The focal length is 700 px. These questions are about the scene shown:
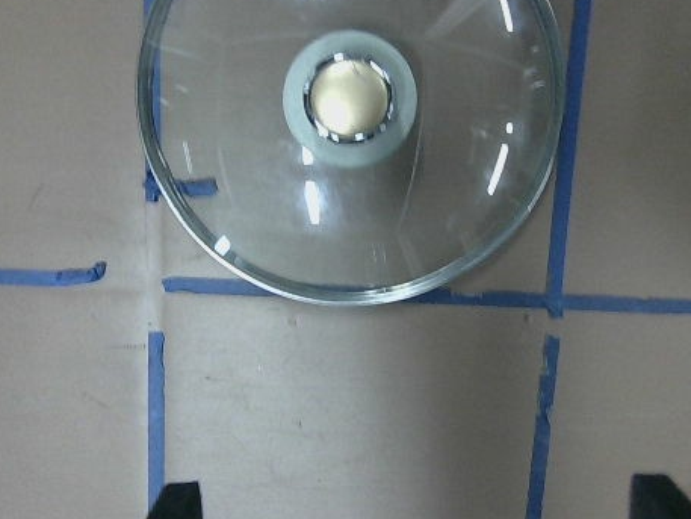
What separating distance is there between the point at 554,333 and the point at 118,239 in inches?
10.56

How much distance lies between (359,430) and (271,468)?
0.061m

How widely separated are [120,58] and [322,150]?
0.134 m

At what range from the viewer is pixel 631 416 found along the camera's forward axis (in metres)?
0.435

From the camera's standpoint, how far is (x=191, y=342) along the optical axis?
431 millimetres

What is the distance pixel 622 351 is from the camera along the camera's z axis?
42.7 centimetres

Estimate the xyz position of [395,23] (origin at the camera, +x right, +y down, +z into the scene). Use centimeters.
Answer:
(2.8, -13.3, 39.1)

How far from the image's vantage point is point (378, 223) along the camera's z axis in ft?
1.358

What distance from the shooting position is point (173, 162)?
409 mm

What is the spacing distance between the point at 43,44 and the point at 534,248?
307mm

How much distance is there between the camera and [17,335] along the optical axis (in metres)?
0.431

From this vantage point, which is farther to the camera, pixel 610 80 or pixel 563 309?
pixel 563 309

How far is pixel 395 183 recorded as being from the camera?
409 millimetres

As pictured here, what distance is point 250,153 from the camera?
1.336 feet

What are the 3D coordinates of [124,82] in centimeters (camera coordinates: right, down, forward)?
(-12.6, -10.1, 40.0)

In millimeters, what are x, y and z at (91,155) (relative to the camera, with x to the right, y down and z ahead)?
(-148, -61, 409)

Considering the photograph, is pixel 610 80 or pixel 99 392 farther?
pixel 99 392

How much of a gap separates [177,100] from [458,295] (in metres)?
0.201

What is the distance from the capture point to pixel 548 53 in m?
0.392

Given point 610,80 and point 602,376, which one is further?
point 602,376
